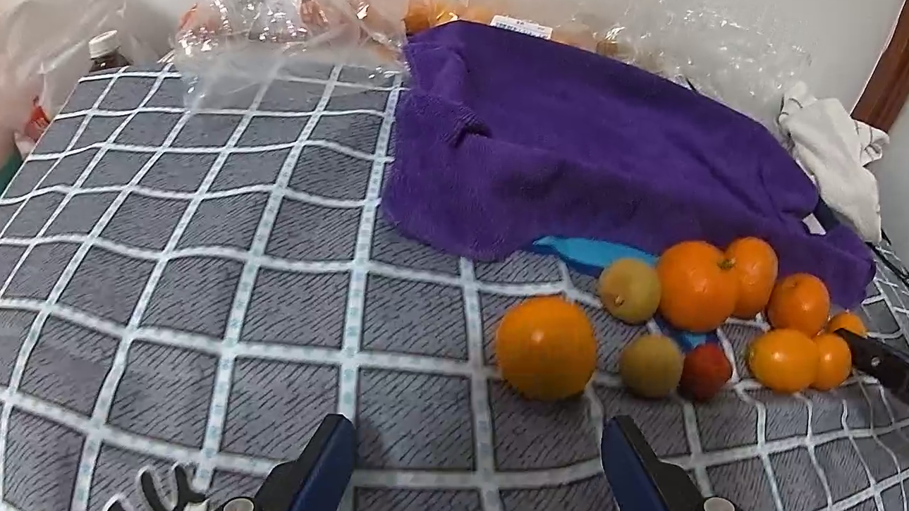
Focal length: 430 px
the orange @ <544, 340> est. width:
3.2 centimetres
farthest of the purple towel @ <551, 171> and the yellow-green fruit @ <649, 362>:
the purple towel
